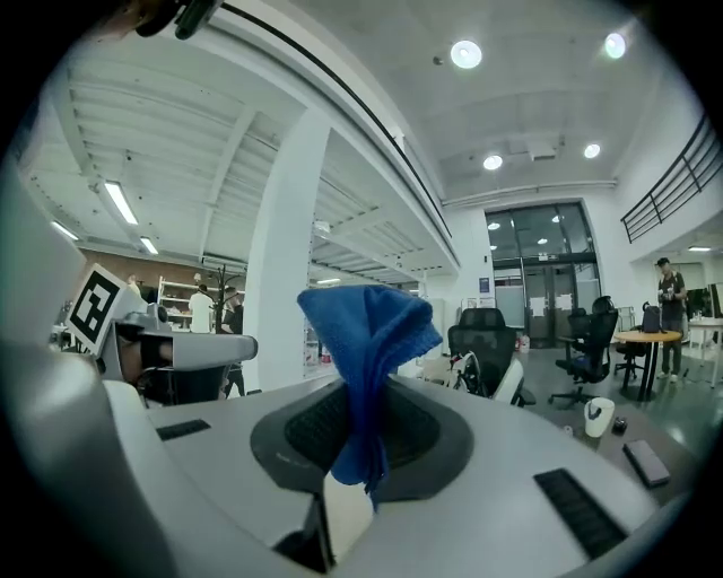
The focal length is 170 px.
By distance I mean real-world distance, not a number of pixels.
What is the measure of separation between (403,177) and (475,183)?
4687 mm

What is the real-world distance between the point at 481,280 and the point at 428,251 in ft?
6.927

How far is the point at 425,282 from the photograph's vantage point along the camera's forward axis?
2.362m

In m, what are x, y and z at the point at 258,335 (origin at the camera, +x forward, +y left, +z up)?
(0.581, 0.413, -0.171)

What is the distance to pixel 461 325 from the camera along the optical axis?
122.5 centimetres

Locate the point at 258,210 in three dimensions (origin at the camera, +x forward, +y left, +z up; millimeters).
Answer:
(2237, 1663, 1257)

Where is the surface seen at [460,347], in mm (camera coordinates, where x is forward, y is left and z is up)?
(1176, -730, -429)

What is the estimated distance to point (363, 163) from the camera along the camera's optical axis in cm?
127.0

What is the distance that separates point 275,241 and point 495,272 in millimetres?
5858

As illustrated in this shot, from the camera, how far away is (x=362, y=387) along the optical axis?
0.274 ft

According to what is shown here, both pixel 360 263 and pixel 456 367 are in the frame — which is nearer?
pixel 456 367

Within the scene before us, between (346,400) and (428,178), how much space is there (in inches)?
219.57

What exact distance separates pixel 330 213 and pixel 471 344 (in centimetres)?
251.9

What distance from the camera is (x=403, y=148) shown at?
3017 mm

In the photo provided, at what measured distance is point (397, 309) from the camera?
96 millimetres

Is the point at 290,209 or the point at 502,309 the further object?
the point at 502,309

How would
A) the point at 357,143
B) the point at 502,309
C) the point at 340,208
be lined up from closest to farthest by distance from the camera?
the point at 357,143, the point at 340,208, the point at 502,309

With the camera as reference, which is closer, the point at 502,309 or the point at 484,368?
the point at 484,368

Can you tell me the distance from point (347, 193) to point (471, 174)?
514.7 cm

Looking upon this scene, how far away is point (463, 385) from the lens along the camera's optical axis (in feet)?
2.818

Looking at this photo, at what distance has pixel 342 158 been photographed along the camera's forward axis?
1.226 m

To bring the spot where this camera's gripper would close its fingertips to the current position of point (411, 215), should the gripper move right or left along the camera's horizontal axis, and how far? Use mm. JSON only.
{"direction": "right", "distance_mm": 615}

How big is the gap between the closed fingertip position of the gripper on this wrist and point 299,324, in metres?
0.702

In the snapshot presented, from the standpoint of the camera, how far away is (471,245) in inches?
187.62

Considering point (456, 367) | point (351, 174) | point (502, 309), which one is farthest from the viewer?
point (502, 309)

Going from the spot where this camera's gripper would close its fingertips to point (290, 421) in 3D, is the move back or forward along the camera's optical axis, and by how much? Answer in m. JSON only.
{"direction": "back", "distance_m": 0.051}

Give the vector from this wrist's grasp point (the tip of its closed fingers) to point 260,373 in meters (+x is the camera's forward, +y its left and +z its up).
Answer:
(0.462, 0.405, -0.268)
